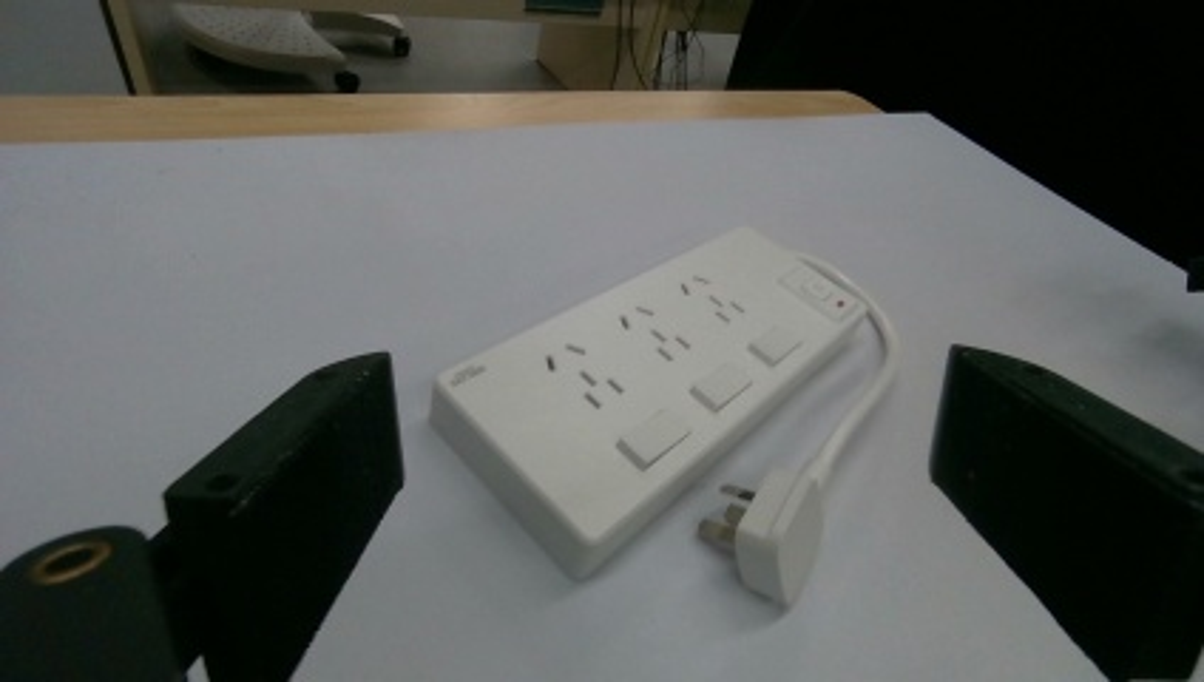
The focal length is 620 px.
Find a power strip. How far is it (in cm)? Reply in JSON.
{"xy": [594, 410], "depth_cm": 23.1}
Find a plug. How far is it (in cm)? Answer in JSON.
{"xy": [770, 527], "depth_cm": 20.2}
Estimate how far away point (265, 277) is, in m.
0.277
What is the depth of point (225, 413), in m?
0.223
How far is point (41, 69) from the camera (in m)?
1.095
